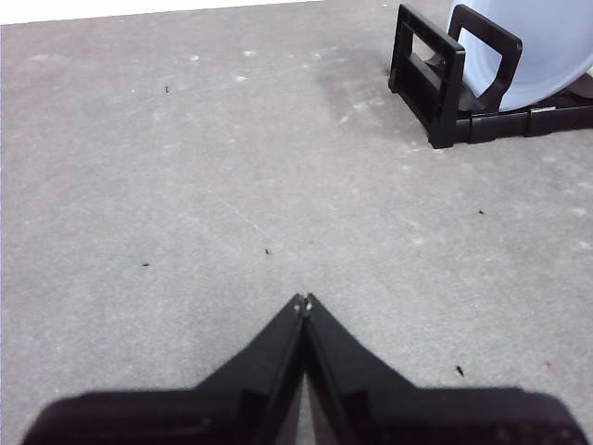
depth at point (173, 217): 286mm
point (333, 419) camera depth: 81mm
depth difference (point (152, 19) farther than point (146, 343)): 396mm
